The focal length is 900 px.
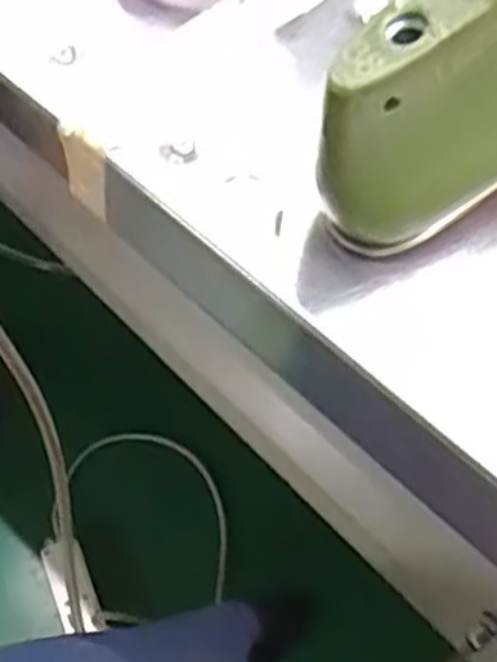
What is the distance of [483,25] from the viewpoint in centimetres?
33.1

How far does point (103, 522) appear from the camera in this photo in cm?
131.4

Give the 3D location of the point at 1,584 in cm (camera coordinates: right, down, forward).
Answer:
(-28.8, 29.6, 100.6)

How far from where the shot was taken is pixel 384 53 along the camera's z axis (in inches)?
12.88

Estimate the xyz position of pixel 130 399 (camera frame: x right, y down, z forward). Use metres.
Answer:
(-0.163, 0.096, 1.232)

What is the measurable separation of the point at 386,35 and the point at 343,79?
0.025 meters

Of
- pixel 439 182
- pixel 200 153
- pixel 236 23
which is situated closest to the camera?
pixel 439 182

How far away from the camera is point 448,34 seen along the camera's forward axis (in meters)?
0.325

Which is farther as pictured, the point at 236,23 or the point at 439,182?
the point at 236,23

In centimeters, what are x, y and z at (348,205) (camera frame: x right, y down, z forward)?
(3.8, -4.7, 35.9)

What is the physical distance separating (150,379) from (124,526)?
0.262m

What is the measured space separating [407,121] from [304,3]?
16.0cm

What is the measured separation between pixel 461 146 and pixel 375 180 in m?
0.035

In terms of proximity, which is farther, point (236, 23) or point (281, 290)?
point (236, 23)

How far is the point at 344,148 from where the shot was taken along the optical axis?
1.101 feet

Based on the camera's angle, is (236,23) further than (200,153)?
Yes

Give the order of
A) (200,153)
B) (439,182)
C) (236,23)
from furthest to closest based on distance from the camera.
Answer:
1. (236,23)
2. (200,153)
3. (439,182)

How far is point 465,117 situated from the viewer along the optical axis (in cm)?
34.9

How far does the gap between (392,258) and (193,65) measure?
153 mm

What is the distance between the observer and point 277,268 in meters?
0.390

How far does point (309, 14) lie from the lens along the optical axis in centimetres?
46.5

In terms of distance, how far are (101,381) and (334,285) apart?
0.867m

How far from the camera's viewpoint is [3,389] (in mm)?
1341
